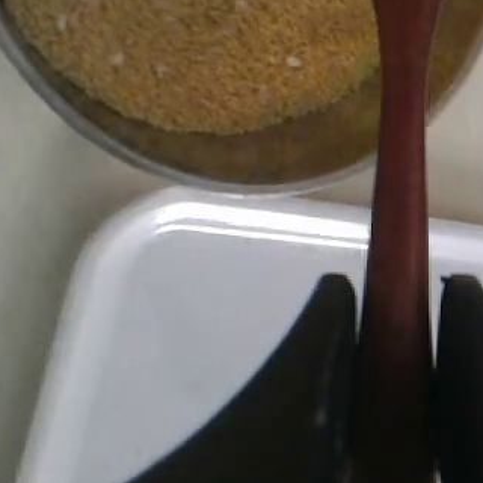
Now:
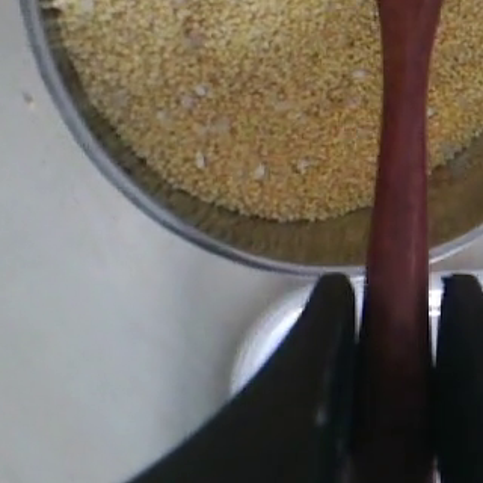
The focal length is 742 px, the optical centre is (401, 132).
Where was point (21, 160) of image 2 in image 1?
out of view
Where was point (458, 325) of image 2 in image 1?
on the gripper
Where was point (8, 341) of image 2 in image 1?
out of view
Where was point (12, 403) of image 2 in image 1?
out of view
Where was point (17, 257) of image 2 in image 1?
out of view
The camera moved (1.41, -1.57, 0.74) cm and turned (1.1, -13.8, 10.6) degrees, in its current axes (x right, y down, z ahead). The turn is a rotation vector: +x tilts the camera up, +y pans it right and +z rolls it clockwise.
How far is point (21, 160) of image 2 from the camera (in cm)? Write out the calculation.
In image 1: out of view, so can't triangulate
Depth ≈ 19.6 cm
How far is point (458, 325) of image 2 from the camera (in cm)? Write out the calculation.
In image 1: it moves with the camera, so can't triangulate
Depth ≈ 9.8 cm
